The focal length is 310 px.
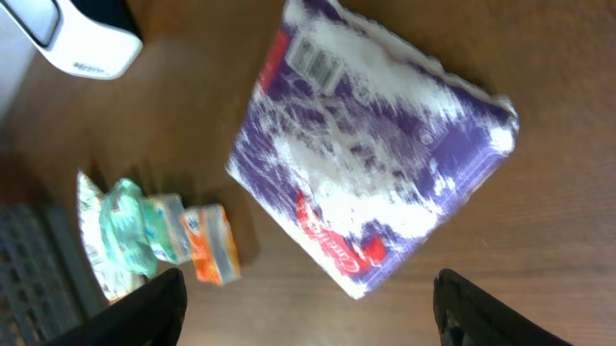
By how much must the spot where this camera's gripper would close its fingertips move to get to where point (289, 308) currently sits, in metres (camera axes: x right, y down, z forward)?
(-0.015, 0.095, 0.200)

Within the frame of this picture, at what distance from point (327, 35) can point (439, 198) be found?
0.295 feet

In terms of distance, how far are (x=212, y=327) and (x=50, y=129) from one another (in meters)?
0.448

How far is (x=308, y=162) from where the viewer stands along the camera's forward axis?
16.4 centimetres

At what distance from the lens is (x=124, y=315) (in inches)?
2.60

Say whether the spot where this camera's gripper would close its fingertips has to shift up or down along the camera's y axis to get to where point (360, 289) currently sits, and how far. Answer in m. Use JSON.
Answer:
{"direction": "down", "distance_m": 0.030}

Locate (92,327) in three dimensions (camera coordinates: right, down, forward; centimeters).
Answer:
(-4.2, 3.1, 6.1)

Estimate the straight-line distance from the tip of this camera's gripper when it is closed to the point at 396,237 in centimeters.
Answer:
7.0

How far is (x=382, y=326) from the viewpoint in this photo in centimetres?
23.9

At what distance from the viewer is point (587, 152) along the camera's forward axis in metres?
0.147

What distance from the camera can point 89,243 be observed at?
433mm

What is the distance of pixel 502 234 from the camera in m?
0.176

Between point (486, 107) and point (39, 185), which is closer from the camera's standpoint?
point (486, 107)

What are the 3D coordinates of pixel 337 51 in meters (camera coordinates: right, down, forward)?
(0.015, -0.056, 0.144)

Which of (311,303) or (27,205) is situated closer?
(311,303)

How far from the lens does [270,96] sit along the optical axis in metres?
0.169

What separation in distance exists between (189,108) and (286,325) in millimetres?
234

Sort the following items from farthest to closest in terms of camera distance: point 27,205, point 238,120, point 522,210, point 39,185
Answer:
1. point 39,185
2. point 27,205
3. point 238,120
4. point 522,210

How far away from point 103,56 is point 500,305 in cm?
38.2

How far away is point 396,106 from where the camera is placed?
13.6 cm

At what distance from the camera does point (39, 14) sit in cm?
28.8

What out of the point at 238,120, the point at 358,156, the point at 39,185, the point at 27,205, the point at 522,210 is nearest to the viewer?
the point at 358,156

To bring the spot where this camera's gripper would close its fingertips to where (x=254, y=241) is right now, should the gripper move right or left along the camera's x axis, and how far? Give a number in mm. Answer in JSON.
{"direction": "left", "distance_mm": 48}

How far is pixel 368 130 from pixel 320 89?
3.1 centimetres

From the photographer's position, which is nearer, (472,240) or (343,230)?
(343,230)

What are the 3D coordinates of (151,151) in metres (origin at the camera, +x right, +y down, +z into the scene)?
(-0.181, -0.024, 0.366)

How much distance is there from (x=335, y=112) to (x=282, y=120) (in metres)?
0.032
